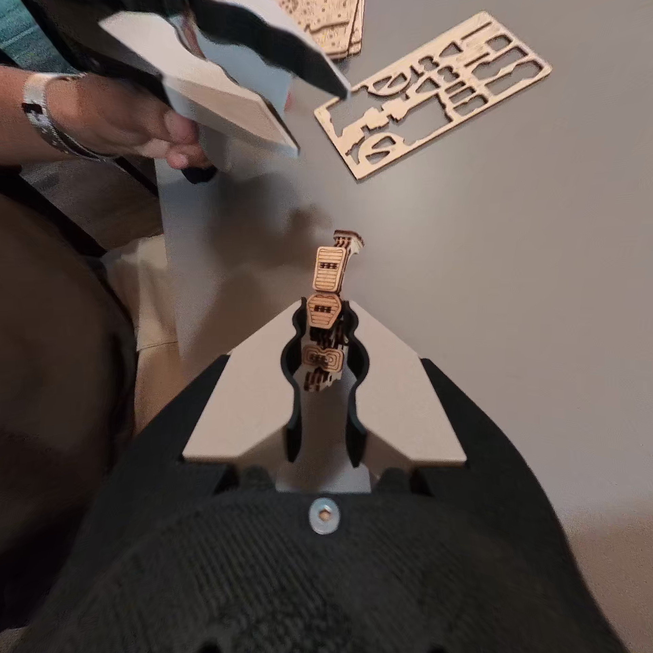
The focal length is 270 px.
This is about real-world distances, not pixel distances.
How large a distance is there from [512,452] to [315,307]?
0.322ft

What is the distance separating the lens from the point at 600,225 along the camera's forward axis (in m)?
0.176

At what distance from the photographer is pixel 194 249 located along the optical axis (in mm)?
242

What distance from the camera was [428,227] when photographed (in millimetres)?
201

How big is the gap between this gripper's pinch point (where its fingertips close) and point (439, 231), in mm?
109

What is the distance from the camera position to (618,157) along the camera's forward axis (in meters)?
0.184

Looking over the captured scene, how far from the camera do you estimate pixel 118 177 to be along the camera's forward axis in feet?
4.512

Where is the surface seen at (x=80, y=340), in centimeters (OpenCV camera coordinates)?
(-22.2, 1.3, 24.7)

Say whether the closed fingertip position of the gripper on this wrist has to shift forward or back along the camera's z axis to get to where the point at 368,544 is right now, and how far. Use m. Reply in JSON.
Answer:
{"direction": "back", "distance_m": 0.106}

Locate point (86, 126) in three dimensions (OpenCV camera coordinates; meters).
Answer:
(-0.174, -0.146, 0.199)

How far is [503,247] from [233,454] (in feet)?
0.672

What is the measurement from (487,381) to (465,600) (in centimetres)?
14.9

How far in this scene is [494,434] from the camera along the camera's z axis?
6.9cm

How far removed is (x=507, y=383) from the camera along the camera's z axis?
0.165m

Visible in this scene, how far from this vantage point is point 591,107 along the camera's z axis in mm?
196

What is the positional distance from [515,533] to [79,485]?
316mm

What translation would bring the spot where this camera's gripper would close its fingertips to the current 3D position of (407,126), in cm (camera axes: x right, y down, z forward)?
(6.7, -15.1, 7.3)

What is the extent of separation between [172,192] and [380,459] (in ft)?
0.986

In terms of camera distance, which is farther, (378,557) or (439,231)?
(439,231)

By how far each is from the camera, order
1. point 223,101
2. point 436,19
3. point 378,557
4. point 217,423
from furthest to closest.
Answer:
1. point 436,19
2. point 223,101
3. point 217,423
4. point 378,557

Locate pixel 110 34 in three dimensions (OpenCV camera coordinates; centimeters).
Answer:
(-9.8, -13.2, 12.3)

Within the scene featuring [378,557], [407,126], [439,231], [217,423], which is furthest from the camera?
[407,126]

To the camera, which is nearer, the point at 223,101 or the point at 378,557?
the point at 378,557

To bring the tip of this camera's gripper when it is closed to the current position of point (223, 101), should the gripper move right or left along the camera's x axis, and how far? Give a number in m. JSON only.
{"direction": "left", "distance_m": 0.047}

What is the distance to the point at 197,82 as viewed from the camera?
0.405 feet

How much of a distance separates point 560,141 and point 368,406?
24.9 cm

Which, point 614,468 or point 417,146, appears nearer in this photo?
point 614,468
